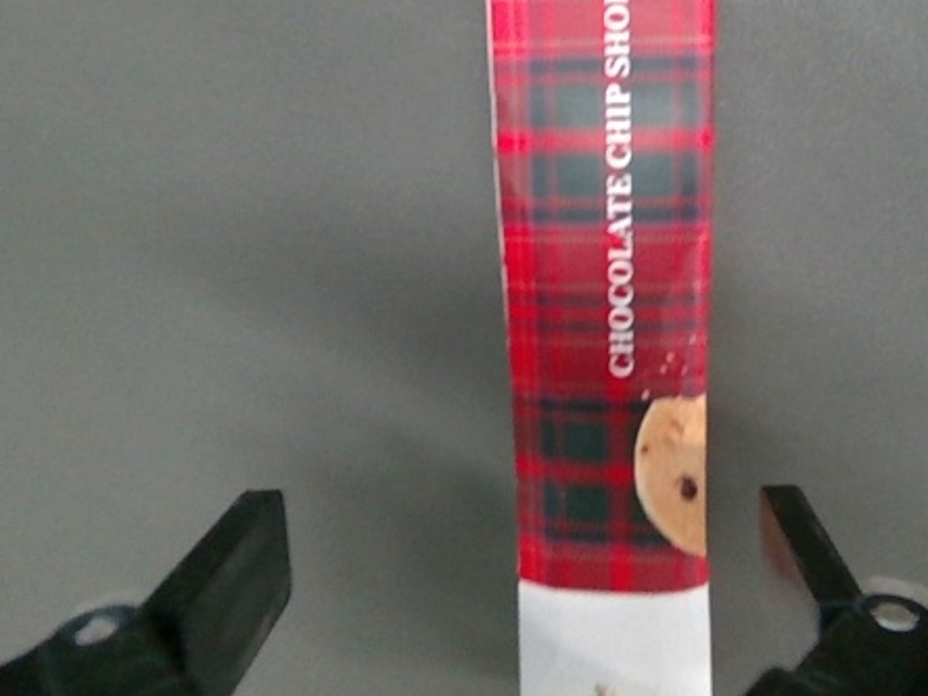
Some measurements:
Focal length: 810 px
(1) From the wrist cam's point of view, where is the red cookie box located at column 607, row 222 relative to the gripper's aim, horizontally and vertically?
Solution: right: 1.9 centimeters; up: 5.1 centimeters
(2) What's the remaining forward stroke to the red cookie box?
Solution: 2.4 centimeters
